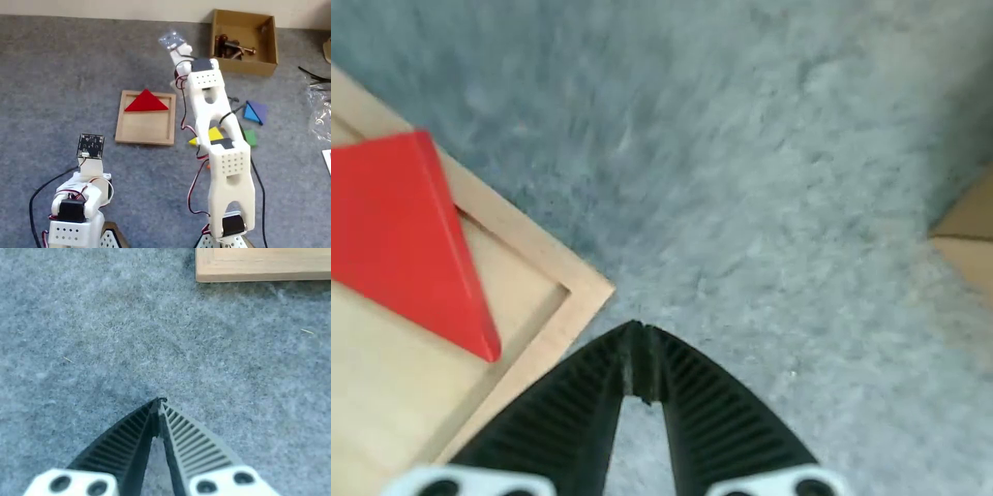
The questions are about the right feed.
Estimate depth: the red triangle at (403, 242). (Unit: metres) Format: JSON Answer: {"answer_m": 0.129}
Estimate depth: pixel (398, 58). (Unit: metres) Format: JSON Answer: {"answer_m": 0.138}
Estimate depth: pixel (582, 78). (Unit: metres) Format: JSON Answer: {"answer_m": 0.146}
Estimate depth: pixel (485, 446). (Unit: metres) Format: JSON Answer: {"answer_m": 0.080}
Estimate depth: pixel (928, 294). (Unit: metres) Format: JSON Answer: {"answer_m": 0.168}
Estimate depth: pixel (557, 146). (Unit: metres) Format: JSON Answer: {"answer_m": 0.146}
